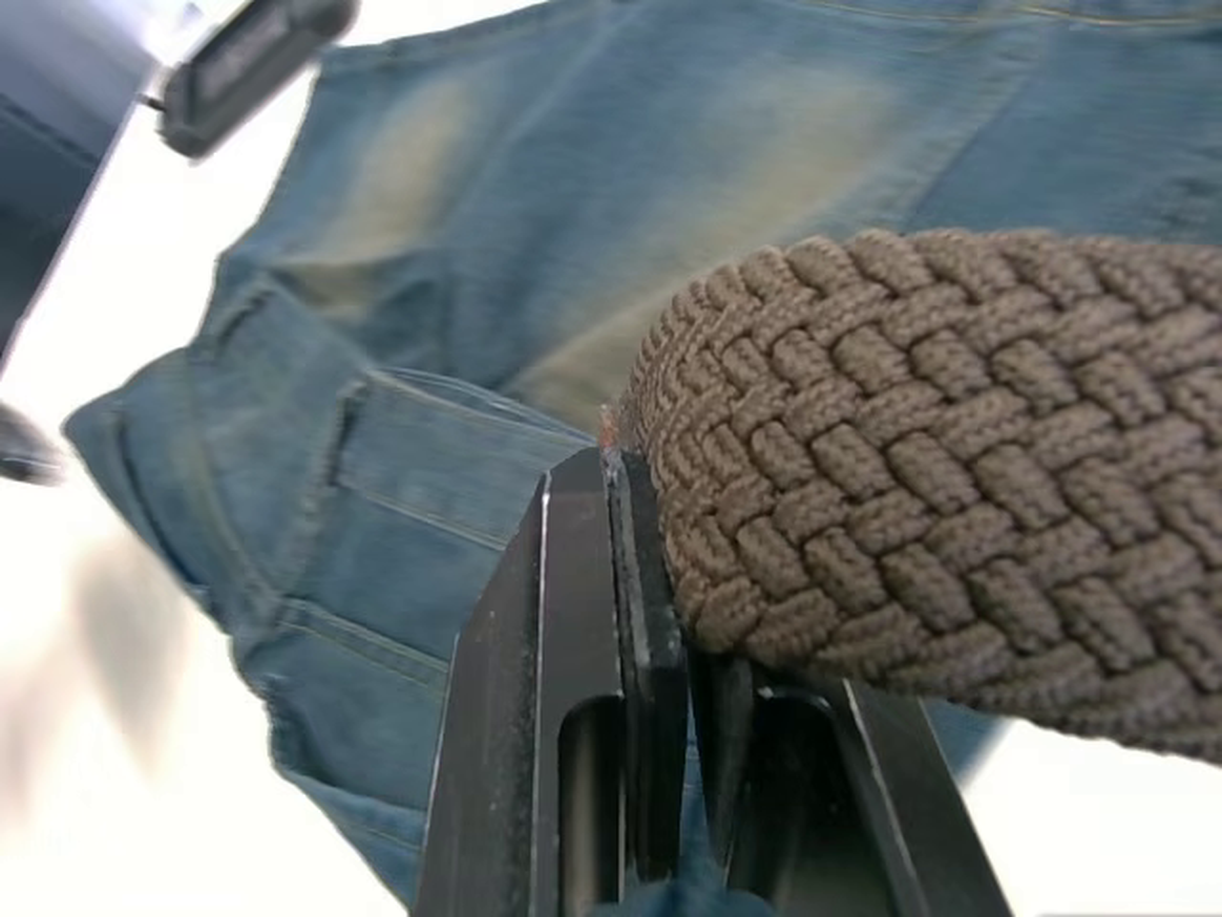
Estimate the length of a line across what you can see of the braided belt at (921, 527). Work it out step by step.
Physical size ≈ 3.6 cm
Edges: (921, 234), (921, 694)
Size in pixels = 694 - 234 = 460 px
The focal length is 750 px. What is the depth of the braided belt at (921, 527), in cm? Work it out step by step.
Distance from the camera = focal length * physical size / size in pixels = 750 * 3.6 / 460 = 5.9 cm
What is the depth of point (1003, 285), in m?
0.057
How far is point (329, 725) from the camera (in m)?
0.274
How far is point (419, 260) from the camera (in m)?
0.350
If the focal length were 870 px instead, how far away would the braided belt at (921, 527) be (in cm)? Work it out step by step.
Distance from the camera = focal length * physical size / size in pixels = 870 * 3.6 / 460 = 6.8 cm
